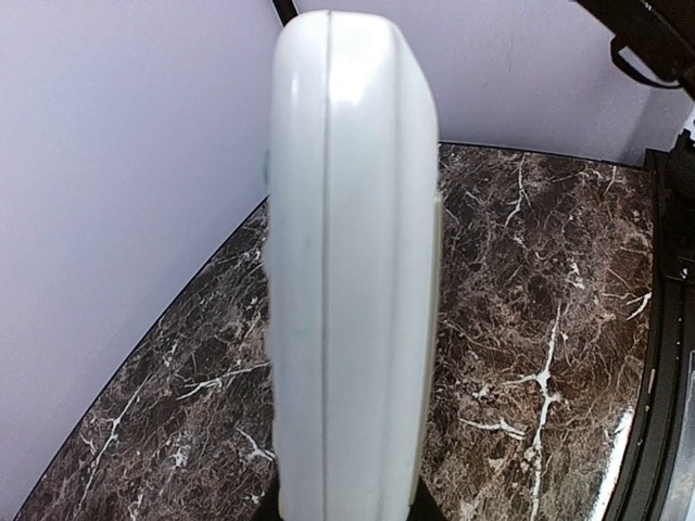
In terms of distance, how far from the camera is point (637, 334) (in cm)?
32.2

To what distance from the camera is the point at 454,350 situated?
1.327 feet

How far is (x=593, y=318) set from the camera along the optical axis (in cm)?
36.0

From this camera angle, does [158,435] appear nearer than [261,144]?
Yes

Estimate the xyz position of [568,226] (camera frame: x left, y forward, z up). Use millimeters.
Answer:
(-326, 459, 51)

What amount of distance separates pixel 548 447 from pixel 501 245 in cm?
27.8

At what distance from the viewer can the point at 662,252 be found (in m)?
0.365

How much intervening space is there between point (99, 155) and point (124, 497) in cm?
52.4

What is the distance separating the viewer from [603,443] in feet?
0.881

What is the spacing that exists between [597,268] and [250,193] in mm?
659

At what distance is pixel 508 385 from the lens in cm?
35.1

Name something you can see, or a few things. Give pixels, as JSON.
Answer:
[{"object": "remote control", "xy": [348, 271]}]

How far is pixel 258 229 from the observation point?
2.295 feet

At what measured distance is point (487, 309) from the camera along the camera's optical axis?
423mm

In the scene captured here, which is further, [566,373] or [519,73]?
[519,73]

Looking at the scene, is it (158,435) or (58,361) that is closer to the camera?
(158,435)

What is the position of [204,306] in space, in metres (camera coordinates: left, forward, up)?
(0.226, 0.601, -0.075)

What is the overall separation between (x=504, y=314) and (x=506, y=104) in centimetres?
44.4
